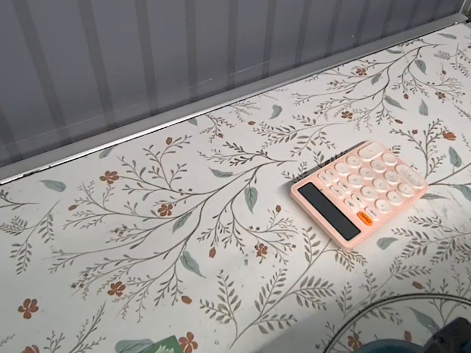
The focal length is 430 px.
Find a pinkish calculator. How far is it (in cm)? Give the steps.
Position in the image: (353, 194)
Edge pixels: (336, 158), (385, 224)
Apparent size = √((385 - 336)² + (224 - 158)²) = 82 px
Actual size ≈ 8.6 cm
Depth = focal length · actual size / apparent size = 430 · 8.6 / 82 = 45.1 cm
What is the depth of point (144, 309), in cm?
37.5
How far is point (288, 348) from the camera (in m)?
0.36
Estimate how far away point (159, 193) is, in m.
0.46
